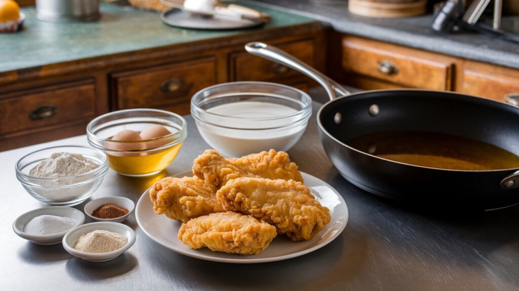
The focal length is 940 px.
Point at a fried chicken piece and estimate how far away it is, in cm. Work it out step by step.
Location: (276, 205)
Endpoints: (220, 187), (328, 222)
Apparent size = sqrt((328 - 220)**2 + (222 - 187)**2) = 114 px
True size ~ 12.9 cm
Distance from the camera = focal length * true size / apparent size = 940 * 12.9 / 114 = 106.4 cm
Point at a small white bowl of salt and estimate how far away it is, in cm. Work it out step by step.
Location: (99, 241)
Endpoints: (63, 244), (135, 237)
Apparent size = sqrt((135 - 63)**2 + (244 - 237)**2) = 72 px
True size ~ 8.2 cm
Distance from the camera = focal length * true size / apparent size = 940 * 8.2 / 72 = 107.1 cm
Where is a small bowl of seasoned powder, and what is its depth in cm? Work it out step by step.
Location: (62, 173)
Endpoints: (16, 177), (107, 170)
Apparent size = sqrt((107 - 16)**2 + (177 - 170)**2) = 91 px
True size ~ 11.3 cm
Distance from the camera = focal length * true size / apparent size = 940 * 11.3 / 91 = 116.7 cm
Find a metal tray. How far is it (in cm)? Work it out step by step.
Location: (204, 21)
Endpoints: (160, 17), (262, 24)
Apparent size = sqrt((262 - 160)**2 + (24 - 17)**2) = 102 px
True size ~ 24.7 cm
Distance from the camera = focal length * true size / apparent size = 940 * 24.7 / 102 = 227.6 cm
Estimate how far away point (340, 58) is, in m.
2.420
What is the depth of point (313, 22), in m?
2.359
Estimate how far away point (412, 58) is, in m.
2.187
